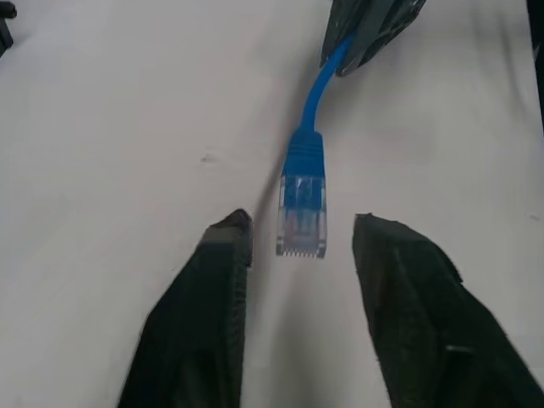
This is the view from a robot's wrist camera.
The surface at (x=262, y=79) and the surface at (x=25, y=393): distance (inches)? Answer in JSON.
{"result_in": 7}
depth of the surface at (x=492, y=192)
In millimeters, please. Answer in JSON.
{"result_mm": 192}
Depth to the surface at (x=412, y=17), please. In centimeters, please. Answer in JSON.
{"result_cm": 14}
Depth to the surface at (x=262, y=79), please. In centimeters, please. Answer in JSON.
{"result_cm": 23}
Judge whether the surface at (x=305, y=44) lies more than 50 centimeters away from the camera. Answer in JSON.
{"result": false}
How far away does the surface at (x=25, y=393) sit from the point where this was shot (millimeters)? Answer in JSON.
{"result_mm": 123}
